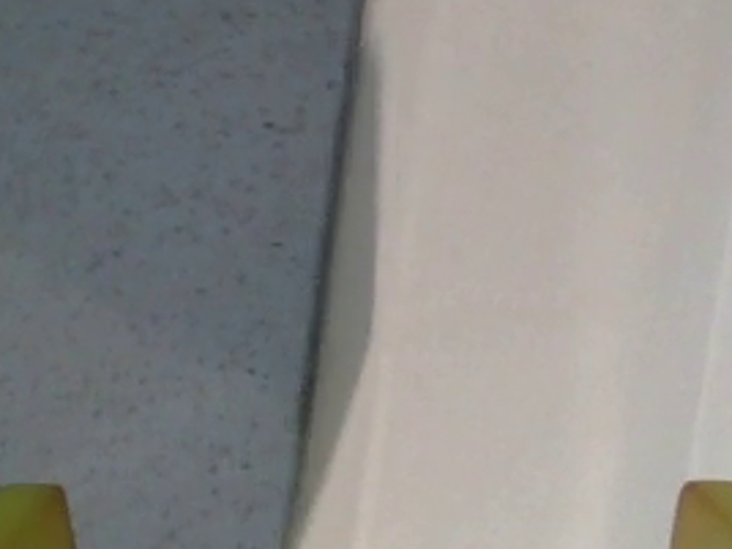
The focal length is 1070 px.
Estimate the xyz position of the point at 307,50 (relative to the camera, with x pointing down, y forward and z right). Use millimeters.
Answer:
(-67, 315, -18)

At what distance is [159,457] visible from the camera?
0.362 m

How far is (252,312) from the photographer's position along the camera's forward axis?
13.19 inches

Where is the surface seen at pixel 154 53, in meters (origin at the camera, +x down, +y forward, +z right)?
(-0.073, 0.347, -0.070)

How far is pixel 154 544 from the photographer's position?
0.367 meters

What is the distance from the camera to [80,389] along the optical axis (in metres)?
0.379

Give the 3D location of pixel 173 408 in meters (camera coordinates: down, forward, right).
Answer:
(0.043, 0.357, -0.063)

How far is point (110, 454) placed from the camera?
0.374 m

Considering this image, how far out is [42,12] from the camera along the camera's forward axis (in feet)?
1.224

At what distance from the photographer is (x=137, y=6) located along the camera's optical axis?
34.8 centimetres

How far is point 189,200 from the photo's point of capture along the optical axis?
0.345 m

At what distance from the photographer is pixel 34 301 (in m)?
0.388
